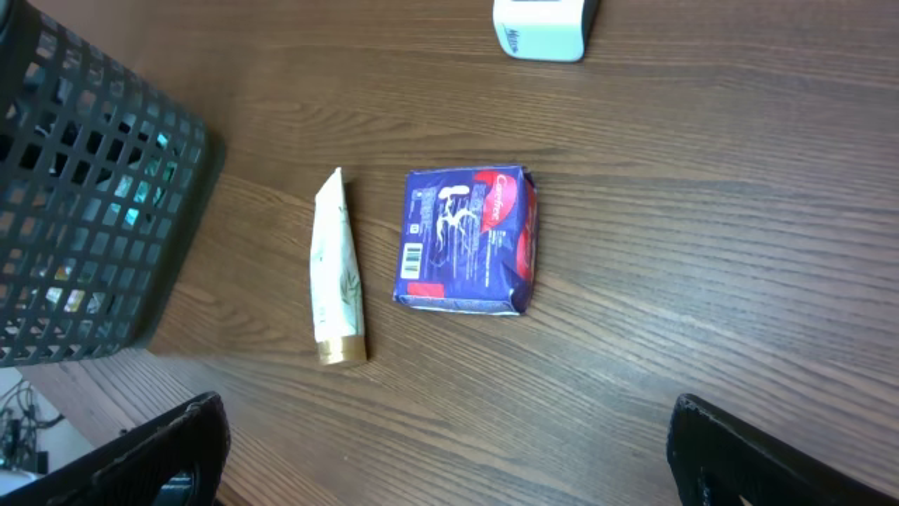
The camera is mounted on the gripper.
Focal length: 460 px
fingertips to the right of the purple pack? Answer yes or no. -> No
Relative to the white barcode, is the gripper positioned on the left or the right in this image? -> Right
